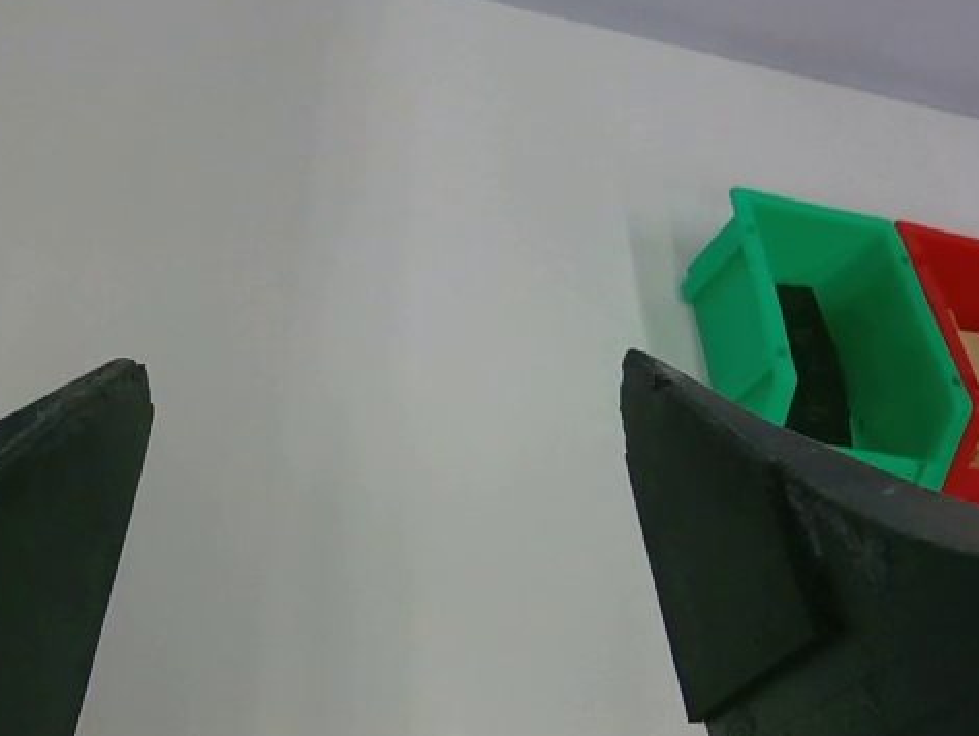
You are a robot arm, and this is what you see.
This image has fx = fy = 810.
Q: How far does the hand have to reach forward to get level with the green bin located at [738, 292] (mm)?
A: 229 mm forward.
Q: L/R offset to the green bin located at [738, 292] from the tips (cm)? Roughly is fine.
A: Roughly 22 cm right.
